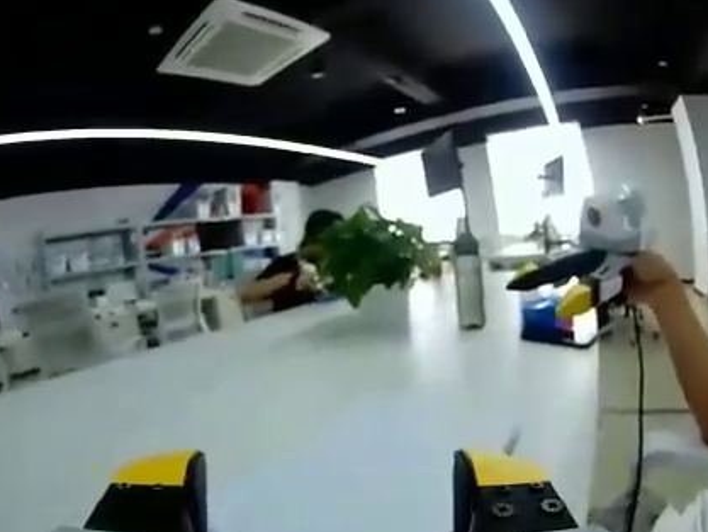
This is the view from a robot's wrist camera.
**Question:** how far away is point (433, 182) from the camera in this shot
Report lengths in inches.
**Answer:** That's 98.3 inches.

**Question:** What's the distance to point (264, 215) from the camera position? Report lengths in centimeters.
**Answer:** Point (264, 215) sits about 631.2 centimeters away.

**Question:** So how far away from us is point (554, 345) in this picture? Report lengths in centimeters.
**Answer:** It's about 63.8 centimeters away.

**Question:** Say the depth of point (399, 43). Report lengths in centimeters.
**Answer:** I'd estimate 313.3 centimeters.

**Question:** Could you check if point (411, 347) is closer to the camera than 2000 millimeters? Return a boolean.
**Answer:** True

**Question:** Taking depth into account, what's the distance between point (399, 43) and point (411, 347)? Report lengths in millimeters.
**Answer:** roughly 3414 millimeters

